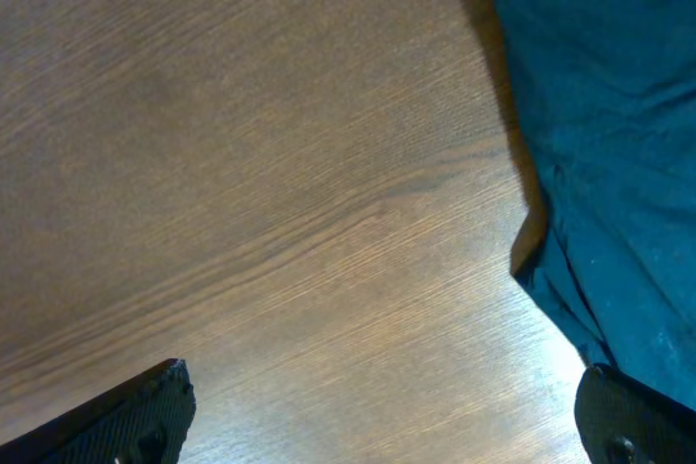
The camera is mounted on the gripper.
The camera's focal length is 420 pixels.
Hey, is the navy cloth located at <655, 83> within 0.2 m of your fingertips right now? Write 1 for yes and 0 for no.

0

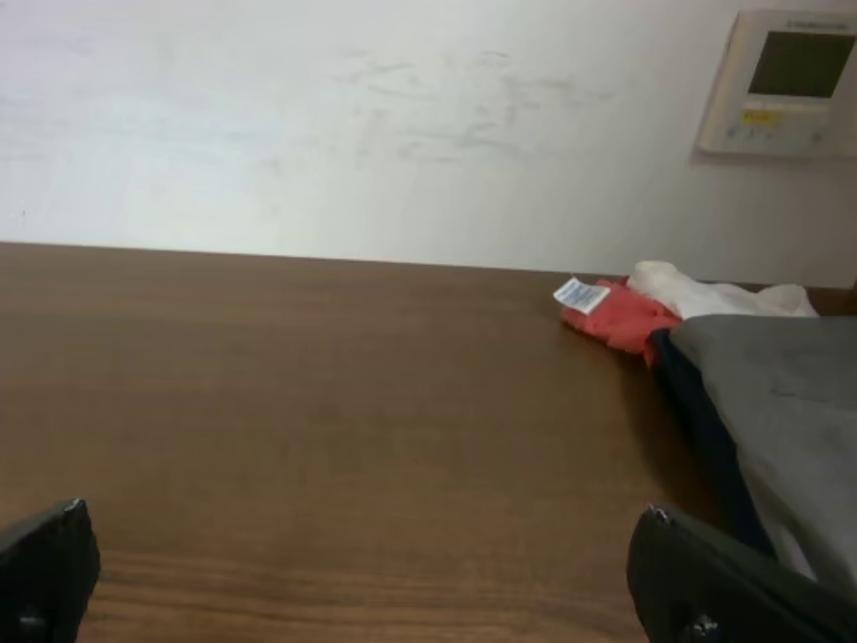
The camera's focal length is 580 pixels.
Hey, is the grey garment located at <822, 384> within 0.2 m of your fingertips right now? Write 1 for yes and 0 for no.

0

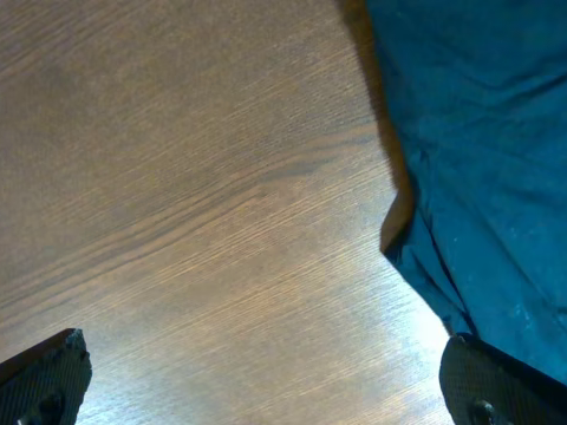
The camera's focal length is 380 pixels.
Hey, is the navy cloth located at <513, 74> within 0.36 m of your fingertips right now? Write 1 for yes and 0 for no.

1

